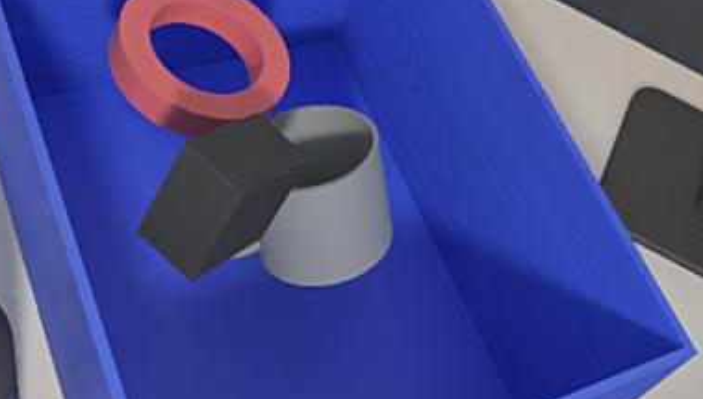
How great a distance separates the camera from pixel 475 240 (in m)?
0.762

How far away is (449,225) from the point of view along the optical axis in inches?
31.24

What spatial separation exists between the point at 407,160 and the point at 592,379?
0.246 m

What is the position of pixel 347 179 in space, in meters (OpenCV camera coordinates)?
(-0.002, -0.012, 0.618)

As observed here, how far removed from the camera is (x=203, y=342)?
2.442 ft

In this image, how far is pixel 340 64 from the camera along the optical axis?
2.929ft

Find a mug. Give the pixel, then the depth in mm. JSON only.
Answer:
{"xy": [331, 214], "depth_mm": 627}

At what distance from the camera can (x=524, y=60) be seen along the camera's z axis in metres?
0.650

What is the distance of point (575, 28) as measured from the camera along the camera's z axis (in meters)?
0.982

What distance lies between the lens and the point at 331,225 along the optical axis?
24.86 inches

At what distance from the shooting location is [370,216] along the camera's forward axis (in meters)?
0.646

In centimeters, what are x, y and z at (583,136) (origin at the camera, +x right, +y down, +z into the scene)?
(20.7, -5.6, 91.8)

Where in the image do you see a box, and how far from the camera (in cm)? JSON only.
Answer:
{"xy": [221, 195], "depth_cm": 54.4}
